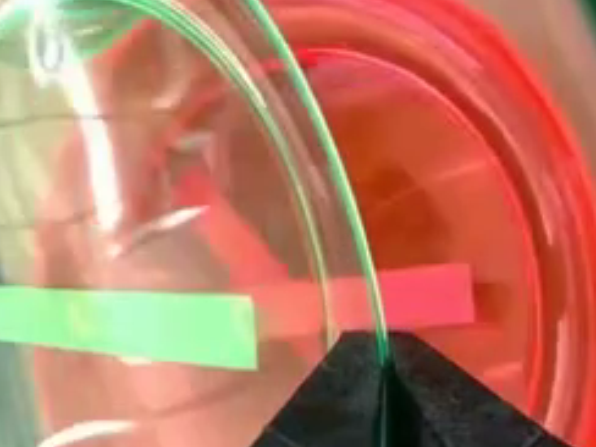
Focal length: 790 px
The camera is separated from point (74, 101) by 16.6 cm.
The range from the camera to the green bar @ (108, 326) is 16.5 cm.
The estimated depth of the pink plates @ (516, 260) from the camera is 14.7 cm.
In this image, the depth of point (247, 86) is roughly 15.1 cm.
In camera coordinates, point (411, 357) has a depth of 9.6 cm.
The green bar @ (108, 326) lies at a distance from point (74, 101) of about 4.7 cm.
